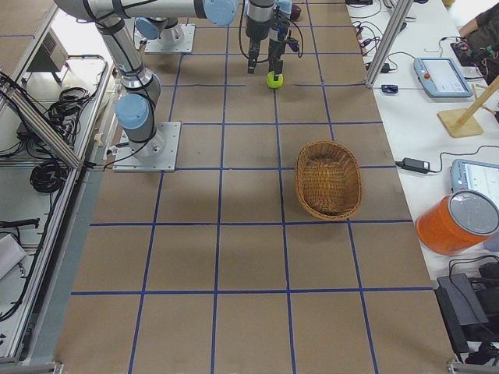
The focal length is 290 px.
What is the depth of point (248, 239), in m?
1.035
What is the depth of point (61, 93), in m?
2.296
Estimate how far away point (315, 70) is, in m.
1.477
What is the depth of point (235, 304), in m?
0.928
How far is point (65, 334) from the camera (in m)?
0.886
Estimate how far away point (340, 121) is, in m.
1.301
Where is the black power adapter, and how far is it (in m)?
(419, 166), 1.253 m
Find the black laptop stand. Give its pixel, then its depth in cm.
(468, 307), 90.3 cm
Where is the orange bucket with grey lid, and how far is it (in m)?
(454, 222), 0.924 m
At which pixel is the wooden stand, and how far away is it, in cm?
(461, 122), 136.5 cm
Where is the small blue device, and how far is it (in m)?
(387, 88), 1.491 m
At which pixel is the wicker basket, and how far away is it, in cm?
(328, 178), 113.6 cm
